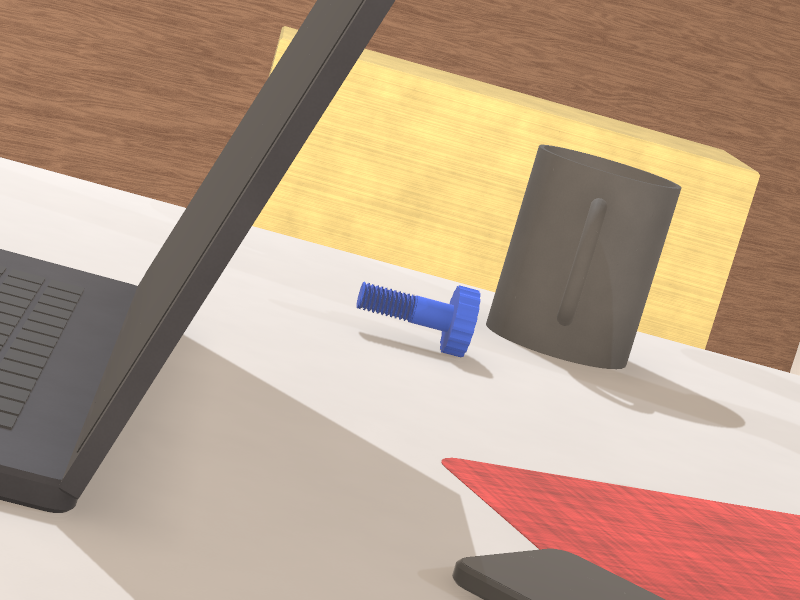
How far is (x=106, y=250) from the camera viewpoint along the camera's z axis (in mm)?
1184

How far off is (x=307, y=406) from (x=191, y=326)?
11.8 cm

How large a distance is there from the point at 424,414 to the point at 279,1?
3.475m

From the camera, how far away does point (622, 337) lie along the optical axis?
1.264 meters

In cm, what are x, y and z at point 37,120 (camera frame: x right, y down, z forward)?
(-72.0, -35.7, 420.2)

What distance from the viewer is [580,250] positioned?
120.4 centimetres

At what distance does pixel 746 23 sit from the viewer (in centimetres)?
511.1

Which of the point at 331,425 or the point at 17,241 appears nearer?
the point at 331,425

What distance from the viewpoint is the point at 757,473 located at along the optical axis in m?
1.095

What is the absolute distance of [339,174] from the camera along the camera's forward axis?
3619mm

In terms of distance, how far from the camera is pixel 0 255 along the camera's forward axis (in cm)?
103.4

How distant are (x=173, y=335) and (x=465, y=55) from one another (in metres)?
4.043

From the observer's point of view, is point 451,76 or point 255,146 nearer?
point 255,146

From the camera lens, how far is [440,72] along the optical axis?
384.3 cm

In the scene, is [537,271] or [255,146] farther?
[537,271]

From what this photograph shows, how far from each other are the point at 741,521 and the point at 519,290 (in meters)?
0.311

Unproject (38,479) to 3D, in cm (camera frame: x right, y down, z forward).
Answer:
(-12.2, 6.0, 71.2)
